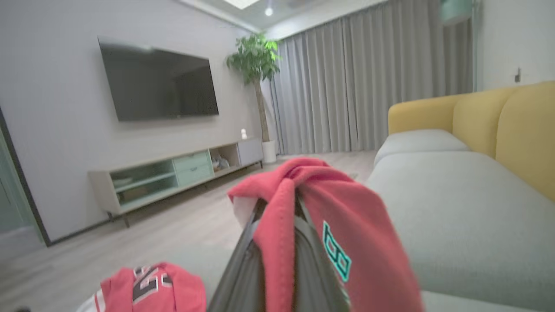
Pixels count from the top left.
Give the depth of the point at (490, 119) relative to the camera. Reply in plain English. The point at (490, 119) has a depth from the camera of 1137 millimeters.
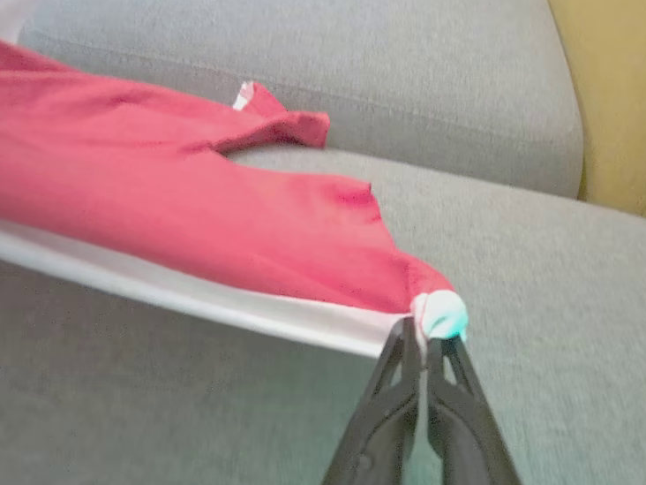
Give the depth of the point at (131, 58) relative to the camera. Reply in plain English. The point at (131, 58) has a depth from the camera of 426 millimeters.
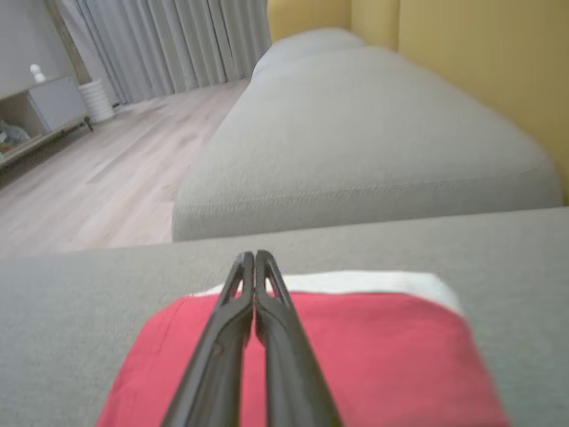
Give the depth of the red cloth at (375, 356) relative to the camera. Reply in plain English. The red cloth at (375, 356) has a depth from the camera of 115 millimeters.
